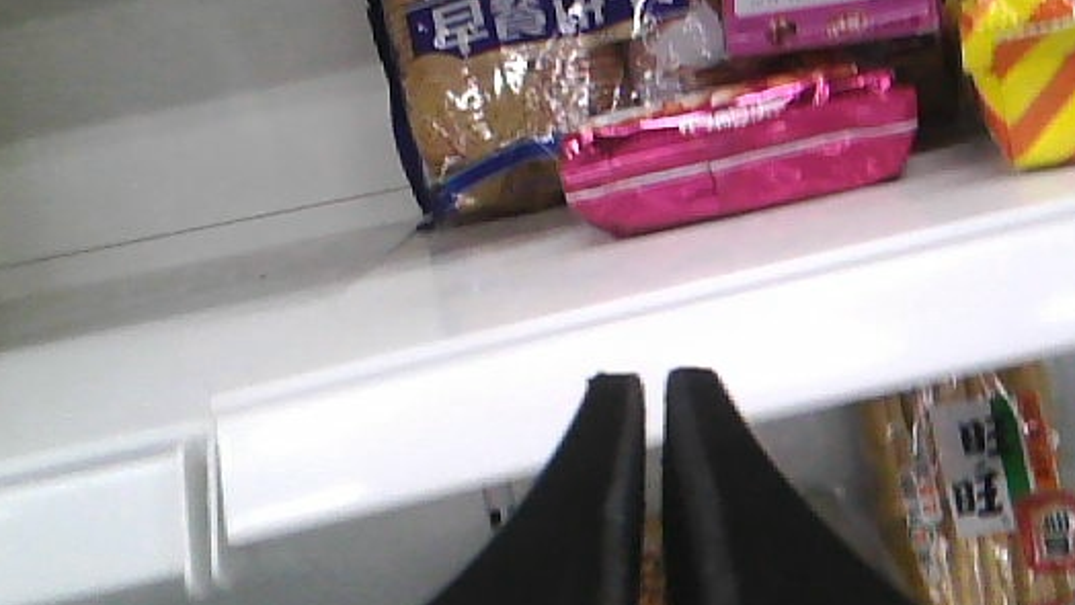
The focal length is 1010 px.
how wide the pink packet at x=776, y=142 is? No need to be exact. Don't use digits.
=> four centimetres
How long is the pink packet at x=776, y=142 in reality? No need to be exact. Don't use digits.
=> twelve centimetres
